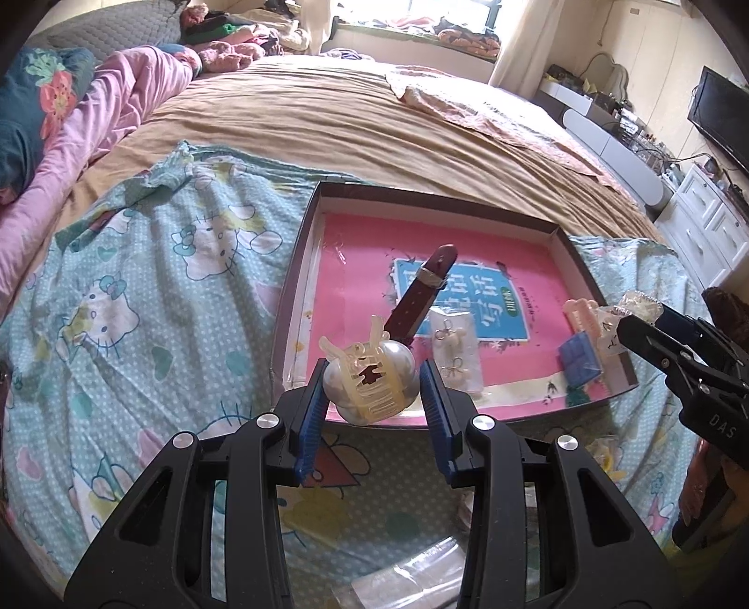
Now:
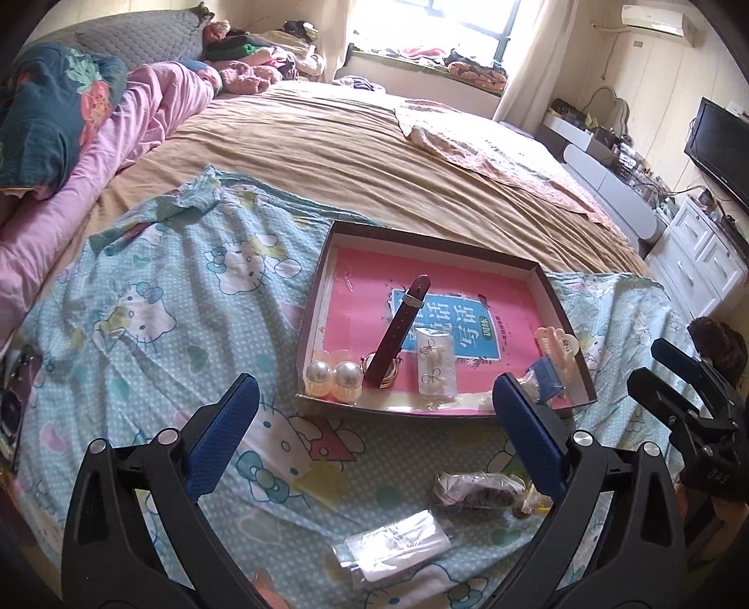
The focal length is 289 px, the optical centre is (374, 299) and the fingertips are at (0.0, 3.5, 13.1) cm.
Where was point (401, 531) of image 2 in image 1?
[420, 568]
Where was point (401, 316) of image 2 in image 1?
[414, 295]
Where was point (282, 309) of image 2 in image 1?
[257, 293]
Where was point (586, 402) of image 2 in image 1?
[627, 387]
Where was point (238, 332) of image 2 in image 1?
[206, 326]
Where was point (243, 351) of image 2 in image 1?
[211, 350]
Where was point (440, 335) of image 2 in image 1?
[458, 314]
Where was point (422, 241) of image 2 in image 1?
[427, 202]
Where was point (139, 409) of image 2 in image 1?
[103, 428]
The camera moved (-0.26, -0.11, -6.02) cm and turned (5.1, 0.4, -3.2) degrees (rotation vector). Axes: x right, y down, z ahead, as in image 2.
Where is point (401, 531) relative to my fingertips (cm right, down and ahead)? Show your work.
In image 1: (420, 568)
Lens distortion: too large to triangulate
Estimated depth ~ 15.5 cm
Right of the camera ~ 1.9 cm
Down from the camera ~ 16.5 cm
From the fingertips = (right, down, depth) - fingertips = (1.9, 16.5, 15.5) - (0.0, 3.5, 13.1) = (1.9, 13.0, 2.4) cm
If I closed now, would that point be between the fingertips? no
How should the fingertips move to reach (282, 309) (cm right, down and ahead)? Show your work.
In image 1: (257, 293)
Lens distortion: too large to triangulate
Estimated depth ~ 26.9 cm
Right of the camera ~ -8.9 cm
Down from the camera ~ 1.0 cm
From the fingertips = (right, down, depth) - fingertips = (-8.9, 1.0, 26.9) - (0.0, 3.5, 13.1) = (-8.9, -2.5, 13.8) cm
If I closed now, would that point be between the fingertips? no
